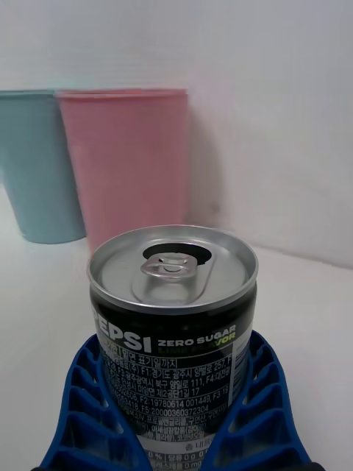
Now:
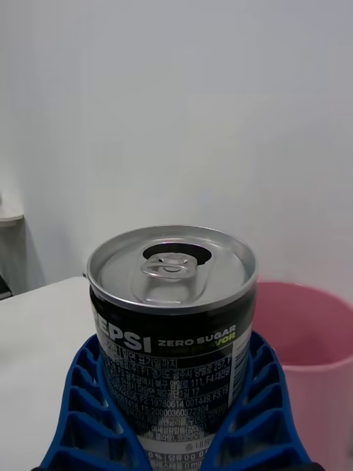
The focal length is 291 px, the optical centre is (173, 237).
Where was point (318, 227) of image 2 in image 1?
[156, 27]
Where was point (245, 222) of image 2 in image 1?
[98, 41]
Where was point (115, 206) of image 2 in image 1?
out of view
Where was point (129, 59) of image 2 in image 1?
out of view
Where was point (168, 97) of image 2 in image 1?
out of view
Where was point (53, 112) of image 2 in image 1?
out of view
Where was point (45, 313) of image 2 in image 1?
out of view
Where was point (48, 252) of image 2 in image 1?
out of view
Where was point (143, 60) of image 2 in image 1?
out of view
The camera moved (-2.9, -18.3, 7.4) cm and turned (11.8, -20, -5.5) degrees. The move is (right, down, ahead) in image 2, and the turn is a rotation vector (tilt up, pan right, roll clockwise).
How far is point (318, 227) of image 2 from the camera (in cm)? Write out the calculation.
Same point in image 1: (156, 27)
Lens distortion: too large to triangulate
Estimated depth ≈ 34.1 cm
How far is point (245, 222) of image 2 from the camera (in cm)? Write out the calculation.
Same point in image 1: (98, 41)
Lens distortion: too large to triangulate
Estimated depth ≈ 42.1 cm
